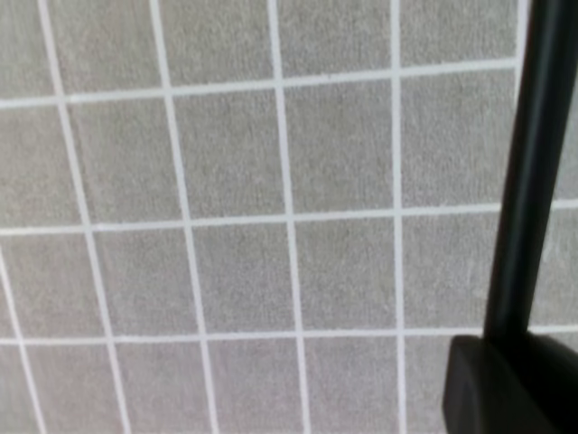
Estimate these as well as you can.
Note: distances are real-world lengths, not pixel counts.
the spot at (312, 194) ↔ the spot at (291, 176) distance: 0.4in.
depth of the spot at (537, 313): 8.3in.
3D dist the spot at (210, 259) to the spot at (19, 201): 2.9in.
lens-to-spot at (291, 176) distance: 7.5in.
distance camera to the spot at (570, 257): 7.9in.
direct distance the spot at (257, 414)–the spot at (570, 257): 5.3in.
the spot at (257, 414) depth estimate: 9.0in.
